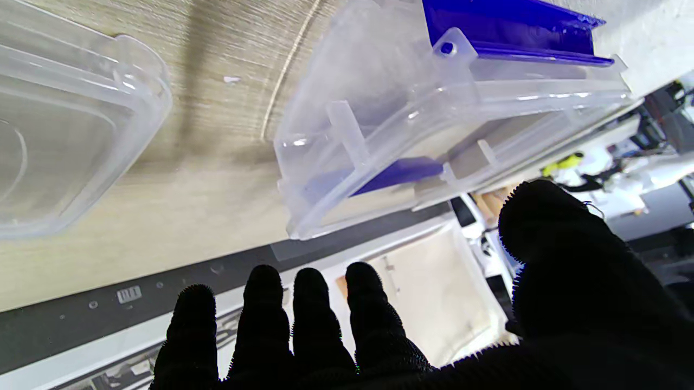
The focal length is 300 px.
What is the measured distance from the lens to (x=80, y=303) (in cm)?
35.0

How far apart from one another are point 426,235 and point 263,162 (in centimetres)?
72.8

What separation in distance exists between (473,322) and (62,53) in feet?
3.239

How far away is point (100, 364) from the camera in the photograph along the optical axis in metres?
0.333

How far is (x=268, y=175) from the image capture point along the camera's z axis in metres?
0.251

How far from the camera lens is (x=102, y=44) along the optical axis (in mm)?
97

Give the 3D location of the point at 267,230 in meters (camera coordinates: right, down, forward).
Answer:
(-0.099, 0.049, 0.431)

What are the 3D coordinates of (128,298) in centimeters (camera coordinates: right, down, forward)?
(-26.9, 13.2, 38.3)

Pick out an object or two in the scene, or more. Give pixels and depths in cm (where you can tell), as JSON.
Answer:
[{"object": "container", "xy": [433, 108]}, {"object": "lid", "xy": [64, 135], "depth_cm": 12.6}]

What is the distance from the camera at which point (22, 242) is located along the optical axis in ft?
0.635

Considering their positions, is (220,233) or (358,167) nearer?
(358,167)

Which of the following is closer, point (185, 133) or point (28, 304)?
point (185, 133)

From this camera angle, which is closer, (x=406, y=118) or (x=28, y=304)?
(x=406, y=118)

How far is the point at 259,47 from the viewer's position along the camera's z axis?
0.408 ft

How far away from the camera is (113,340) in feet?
1.153

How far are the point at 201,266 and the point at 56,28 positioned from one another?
424mm

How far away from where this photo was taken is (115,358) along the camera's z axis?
34.5 centimetres

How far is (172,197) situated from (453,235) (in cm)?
87.2
